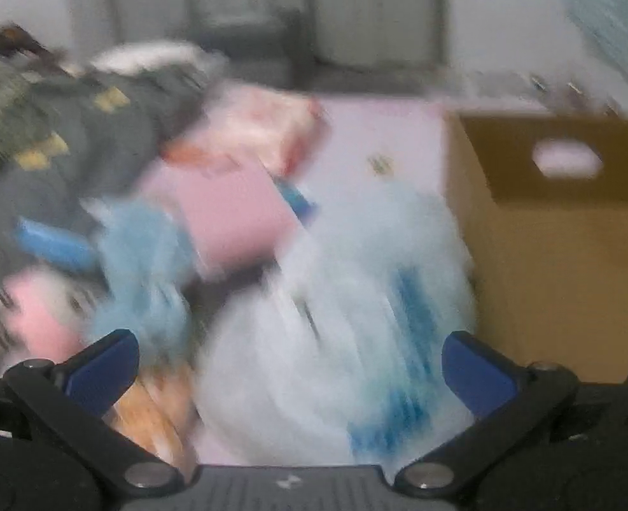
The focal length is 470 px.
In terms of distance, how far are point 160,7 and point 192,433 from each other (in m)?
2.699

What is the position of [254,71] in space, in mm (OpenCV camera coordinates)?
(-251, -783, 1919)

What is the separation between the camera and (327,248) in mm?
302

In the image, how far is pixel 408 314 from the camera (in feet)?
0.870

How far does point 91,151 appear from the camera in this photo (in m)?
0.554

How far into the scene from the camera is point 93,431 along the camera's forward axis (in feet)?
0.215

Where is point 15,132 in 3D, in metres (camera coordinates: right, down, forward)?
(-0.482, -0.194, 0.644)

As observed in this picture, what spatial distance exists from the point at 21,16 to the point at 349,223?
10.292ft

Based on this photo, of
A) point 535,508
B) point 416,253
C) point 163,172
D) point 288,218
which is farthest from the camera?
point 163,172

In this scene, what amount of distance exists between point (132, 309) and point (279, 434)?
14.9cm

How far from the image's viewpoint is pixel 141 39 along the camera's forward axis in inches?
99.84

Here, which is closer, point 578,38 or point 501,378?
point 501,378

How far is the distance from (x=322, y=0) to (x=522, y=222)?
2.177m

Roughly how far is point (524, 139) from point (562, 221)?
101 millimetres

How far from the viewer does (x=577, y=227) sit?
1.516 ft

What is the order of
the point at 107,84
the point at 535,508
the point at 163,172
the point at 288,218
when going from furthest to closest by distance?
the point at 107,84 > the point at 163,172 > the point at 288,218 > the point at 535,508

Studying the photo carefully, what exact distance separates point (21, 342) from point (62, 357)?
0.040 meters

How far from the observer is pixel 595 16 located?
1436 mm

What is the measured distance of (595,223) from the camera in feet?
1.517

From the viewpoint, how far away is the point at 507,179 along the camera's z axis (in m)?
0.479

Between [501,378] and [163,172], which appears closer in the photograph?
[501,378]

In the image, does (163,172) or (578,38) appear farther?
(578,38)

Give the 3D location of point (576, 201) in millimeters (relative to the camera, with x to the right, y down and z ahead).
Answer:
(301, -58, 485)
